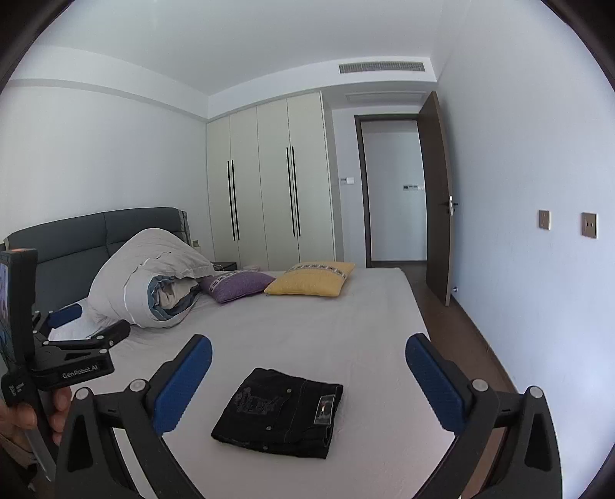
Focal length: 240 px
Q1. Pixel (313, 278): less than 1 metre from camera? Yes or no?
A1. No

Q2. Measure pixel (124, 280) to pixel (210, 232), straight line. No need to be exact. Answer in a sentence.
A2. A string stretched from pixel (124, 280) to pixel (210, 232) would measure 2.2 metres.

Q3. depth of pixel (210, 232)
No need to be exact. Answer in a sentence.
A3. Pixel (210, 232) has a depth from the camera of 3.0 metres.

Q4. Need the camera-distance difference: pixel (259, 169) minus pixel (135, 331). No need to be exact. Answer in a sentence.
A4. Behind pixel (135, 331), at a greater camera distance, sits pixel (259, 169), by 1.6 metres.

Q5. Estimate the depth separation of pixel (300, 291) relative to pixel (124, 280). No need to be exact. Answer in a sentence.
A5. Pixel (300, 291) sits deeper in the scene than pixel (124, 280), by 0.5 metres.

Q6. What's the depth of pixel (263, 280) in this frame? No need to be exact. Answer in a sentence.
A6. Pixel (263, 280) appears at a camera distance of 1.5 metres.

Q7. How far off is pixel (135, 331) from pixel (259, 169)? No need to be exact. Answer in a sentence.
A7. The estimated distance from pixel (135, 331) to pixel (259, 169) is 2.2 metres.

